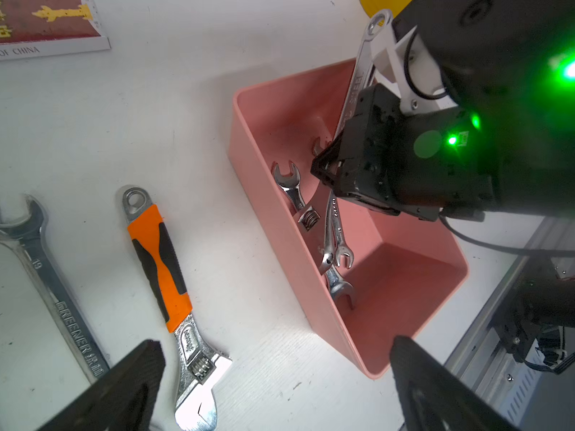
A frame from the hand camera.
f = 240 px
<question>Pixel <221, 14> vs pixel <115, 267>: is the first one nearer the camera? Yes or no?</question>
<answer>no</answer>
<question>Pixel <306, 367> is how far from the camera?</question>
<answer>249 millimetres</answer>
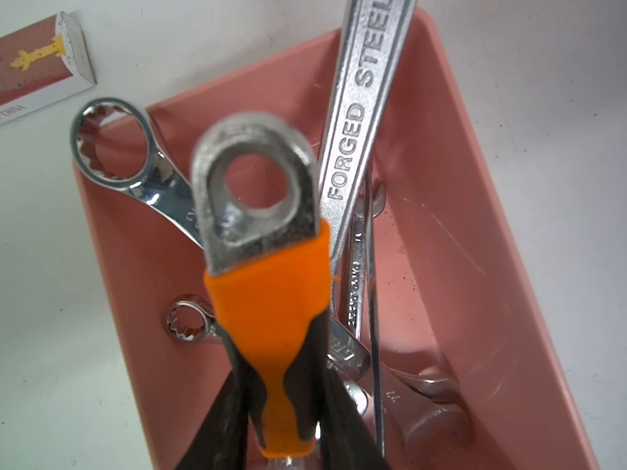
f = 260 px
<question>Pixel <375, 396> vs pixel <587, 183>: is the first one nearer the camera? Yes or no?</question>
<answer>yes</answer>
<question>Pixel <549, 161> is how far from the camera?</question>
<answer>192 millimetres</answer>
